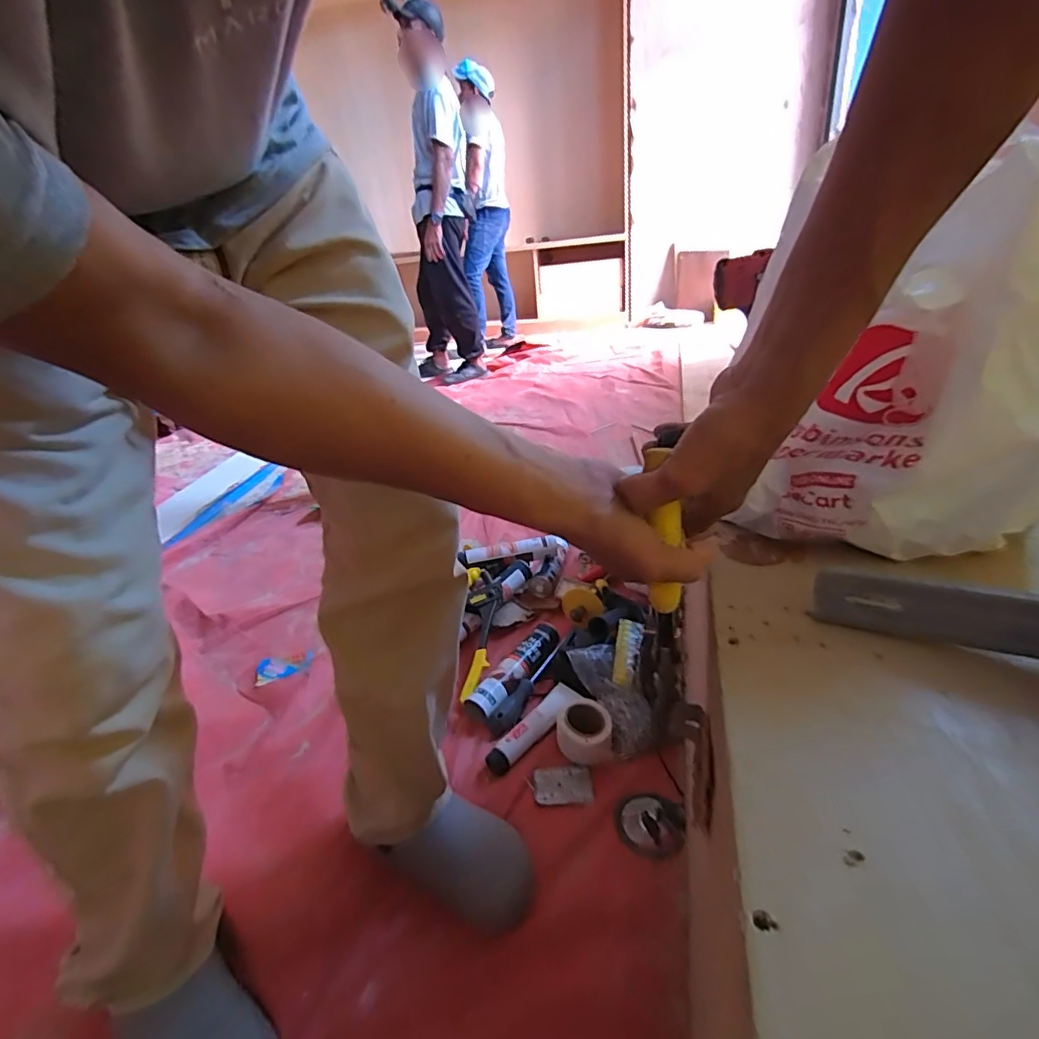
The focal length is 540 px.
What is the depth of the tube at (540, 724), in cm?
81.1
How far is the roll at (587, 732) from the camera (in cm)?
79.0
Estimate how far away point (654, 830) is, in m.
0.67
